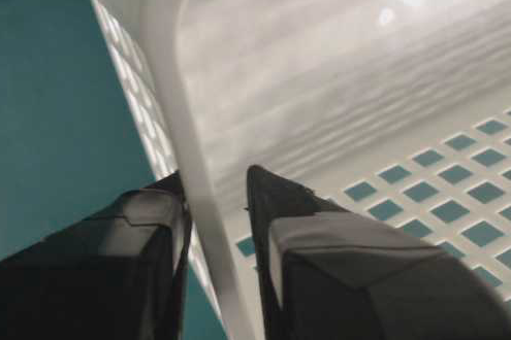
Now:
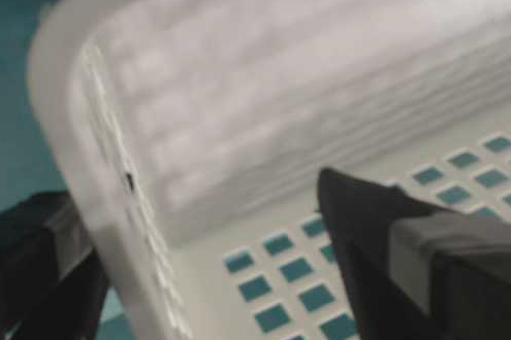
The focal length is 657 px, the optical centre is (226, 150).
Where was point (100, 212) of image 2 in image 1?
moved
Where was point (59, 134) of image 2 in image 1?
moved
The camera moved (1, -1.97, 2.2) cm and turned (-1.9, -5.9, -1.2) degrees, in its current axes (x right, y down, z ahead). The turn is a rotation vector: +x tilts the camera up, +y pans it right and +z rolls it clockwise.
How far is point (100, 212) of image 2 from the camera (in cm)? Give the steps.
Match in image 1: it moved, so can't triangulate
Estimated depth ≈ 10.1 cm
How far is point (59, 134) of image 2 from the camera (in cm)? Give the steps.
Match in image 1: it moved, so can't triangulate
Estimated depth ≈ 8.5 cm
